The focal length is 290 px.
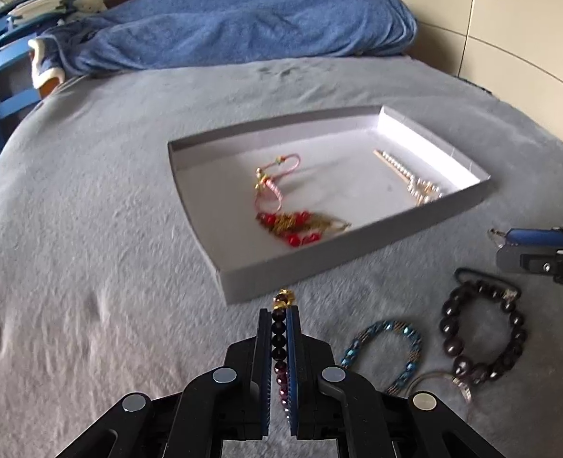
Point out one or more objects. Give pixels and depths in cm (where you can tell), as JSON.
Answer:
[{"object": "grey tray", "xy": [232, 286], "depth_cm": 16.8}, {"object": "blue blanket", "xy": [242, 21], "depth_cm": 77.9}, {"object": "dark red beaded bracelet", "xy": [278, 350]}]

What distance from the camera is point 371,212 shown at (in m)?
0.25

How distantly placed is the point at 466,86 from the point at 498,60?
656mm

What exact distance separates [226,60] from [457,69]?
49.62 inches

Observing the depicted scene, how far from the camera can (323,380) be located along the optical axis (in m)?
0.07

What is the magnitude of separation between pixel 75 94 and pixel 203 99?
40.9 centimetres

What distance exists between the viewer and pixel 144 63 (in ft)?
2.46

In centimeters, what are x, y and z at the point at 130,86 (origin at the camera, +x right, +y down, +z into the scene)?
(-38.6, -37.2, 61.9)

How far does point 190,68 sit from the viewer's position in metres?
0.74

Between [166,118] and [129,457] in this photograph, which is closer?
[129,457]

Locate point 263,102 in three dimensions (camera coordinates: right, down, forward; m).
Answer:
(-0.030, -0.216, 0.470)

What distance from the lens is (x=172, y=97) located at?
0.50 metres

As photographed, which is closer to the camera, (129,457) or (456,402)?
(129,457)

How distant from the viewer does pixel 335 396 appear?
0.07 metres

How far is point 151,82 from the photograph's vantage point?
61.4cm

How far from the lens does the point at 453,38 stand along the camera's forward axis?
1169 millimetres

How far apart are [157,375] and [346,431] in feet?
0.44

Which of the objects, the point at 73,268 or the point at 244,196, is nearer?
the point at 73,268
